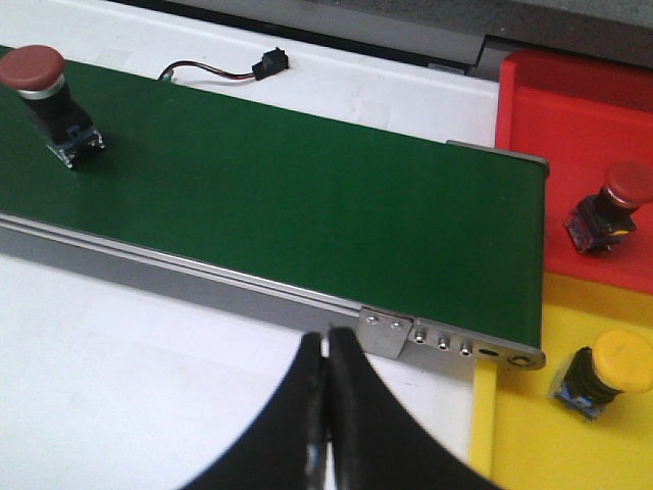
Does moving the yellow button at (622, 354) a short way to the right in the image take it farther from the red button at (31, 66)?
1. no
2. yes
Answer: 2. yes
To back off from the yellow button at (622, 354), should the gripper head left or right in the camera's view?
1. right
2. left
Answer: 2. left
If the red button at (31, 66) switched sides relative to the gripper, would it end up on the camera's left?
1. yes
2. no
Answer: 2. no
